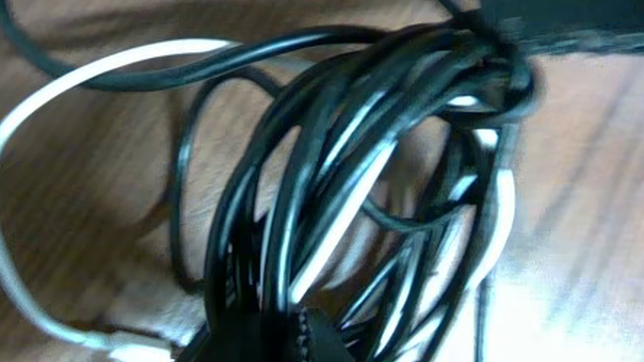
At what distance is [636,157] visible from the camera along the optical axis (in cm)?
23.8

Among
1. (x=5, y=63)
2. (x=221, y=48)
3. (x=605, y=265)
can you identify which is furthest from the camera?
(x=605, y=265)

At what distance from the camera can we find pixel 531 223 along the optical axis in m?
0.21

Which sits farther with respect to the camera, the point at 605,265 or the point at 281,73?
the point at 605,265

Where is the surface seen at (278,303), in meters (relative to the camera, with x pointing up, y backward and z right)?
(-0.023, -0.089, -0.008)

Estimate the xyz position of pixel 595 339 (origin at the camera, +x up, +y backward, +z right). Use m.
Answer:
(-0.070, -0.222, 0.120)

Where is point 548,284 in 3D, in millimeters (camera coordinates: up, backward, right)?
(-44, -214, 97)

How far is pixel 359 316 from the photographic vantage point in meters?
0.17

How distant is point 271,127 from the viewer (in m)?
0.10

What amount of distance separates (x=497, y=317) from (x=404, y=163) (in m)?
0.08

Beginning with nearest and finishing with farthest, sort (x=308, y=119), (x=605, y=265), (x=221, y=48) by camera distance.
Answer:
(x=308, y=119)
(x=221, y=48)
(x=605, y=265)

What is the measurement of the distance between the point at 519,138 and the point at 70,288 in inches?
7.23

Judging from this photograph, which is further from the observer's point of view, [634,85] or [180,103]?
[634,85]

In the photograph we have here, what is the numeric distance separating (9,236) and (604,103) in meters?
0.25

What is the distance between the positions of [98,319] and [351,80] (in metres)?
0.11

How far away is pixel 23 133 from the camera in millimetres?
133

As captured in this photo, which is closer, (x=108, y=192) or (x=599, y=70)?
(x=108, y=192)

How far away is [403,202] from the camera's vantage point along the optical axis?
186mm

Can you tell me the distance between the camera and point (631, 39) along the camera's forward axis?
0.334 feet

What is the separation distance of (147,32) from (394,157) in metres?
0.10

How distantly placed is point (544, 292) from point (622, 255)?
0.162 feet

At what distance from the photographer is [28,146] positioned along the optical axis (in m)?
0.13

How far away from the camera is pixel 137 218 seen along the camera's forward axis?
0.479ft
